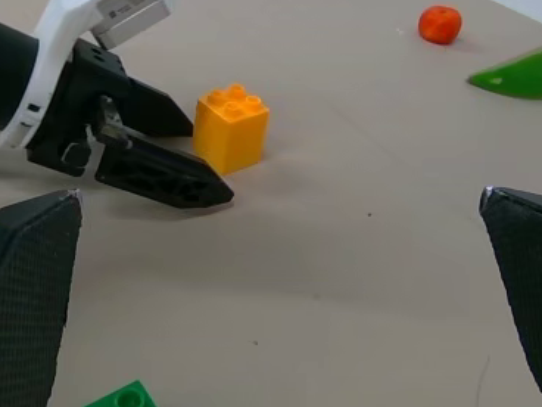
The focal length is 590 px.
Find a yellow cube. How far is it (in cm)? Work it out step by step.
Location: (231, 118)
Edges: (194, 124), (264, 134)
Size in the image = √((264 - 194)² + (134 - 124)²) = 71 px
True size ≈ 4.0 cm
Distance from the camera = focal length · true size / size in the image = 590 · 4.0 / 71 = 33.2 cm
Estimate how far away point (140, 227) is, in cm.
29.0
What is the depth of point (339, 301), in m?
0.27
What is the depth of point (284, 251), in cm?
29.1
